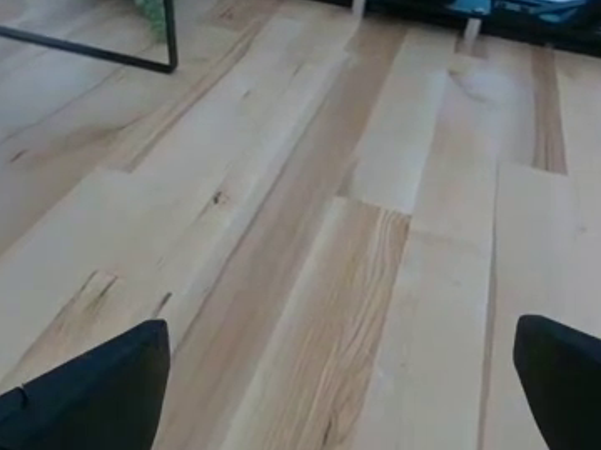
**Depth-wise, how much farther is the spot at pixel (530, 62) than the spot at pixel (483, 405)?**
261 mm

**Depth-wise, how much farther is the spot at pixel (448, 257) than the spot at pixel (157, 447)?**
90 mm

**Tell me how far into the scene the spot at pixel (481, 447) sits, measured from the camera.**
197 mm

**is the spot at pixel (52, 84) closer than 700 mm to the camera**
Yes

